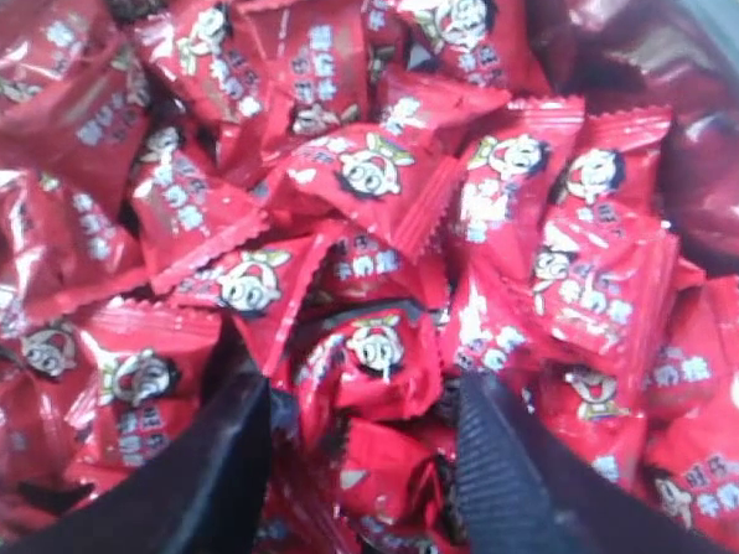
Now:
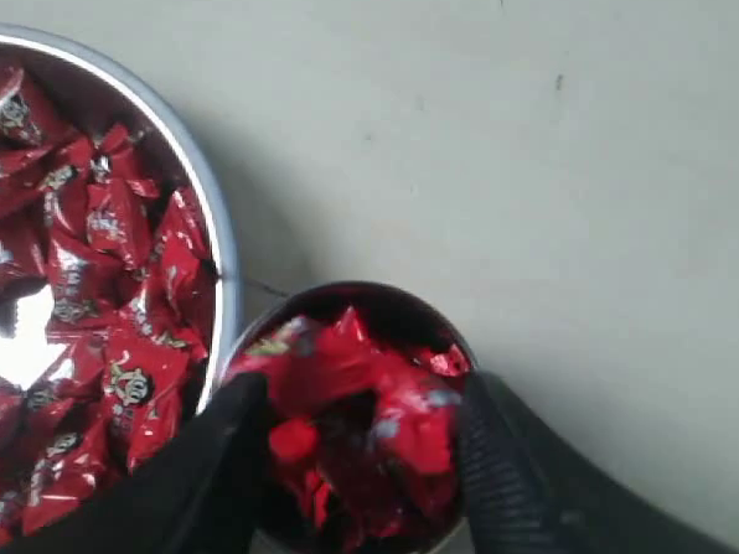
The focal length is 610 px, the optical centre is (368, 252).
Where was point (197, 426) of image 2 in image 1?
on the gripper
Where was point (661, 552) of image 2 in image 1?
on the gripper
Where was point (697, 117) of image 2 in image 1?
out of view
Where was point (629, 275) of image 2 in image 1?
out of view
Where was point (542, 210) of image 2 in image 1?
out of view
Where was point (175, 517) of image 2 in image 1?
on the gripper
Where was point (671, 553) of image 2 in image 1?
on the gripper
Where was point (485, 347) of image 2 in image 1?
out of view
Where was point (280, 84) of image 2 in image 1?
out of view
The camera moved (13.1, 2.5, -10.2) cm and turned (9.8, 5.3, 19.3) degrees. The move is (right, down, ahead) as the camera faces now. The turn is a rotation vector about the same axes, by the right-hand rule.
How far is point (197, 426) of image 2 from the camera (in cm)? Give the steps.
Same point in image 1: it moves with the camera, so can't triangulate
Depth by eye ≈ 9.2 cm
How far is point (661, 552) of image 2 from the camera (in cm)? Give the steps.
Same point in image 1: it moves with the camera, so can't triangulate
Depth by eye ≈ 6.3 cm
